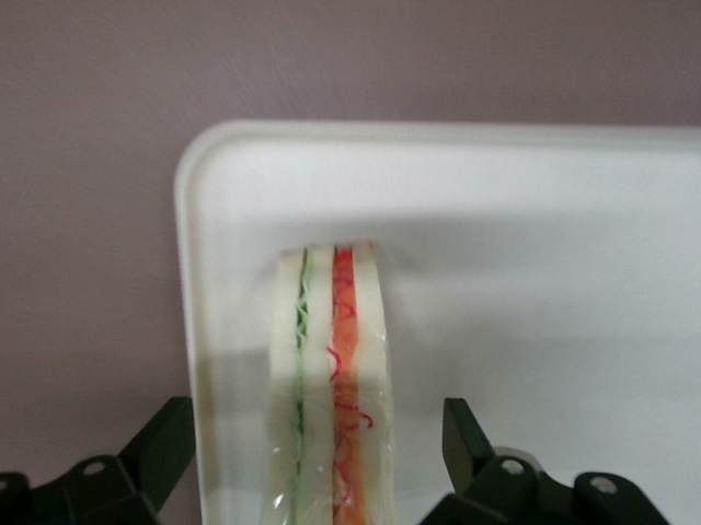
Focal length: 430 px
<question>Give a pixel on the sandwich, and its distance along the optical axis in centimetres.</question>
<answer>(330, 373), 16.7 centimetres</answer>
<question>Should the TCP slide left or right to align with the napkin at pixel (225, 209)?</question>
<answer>Not found</answer>
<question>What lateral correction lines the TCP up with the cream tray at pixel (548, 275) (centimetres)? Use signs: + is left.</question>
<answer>-11.6</answer>
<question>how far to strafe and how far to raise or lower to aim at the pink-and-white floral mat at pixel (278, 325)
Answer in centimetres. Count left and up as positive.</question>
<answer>No pink-and-white floral mat in this image</answer>
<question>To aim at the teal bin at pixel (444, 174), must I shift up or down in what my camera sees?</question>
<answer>Not in view</answer>
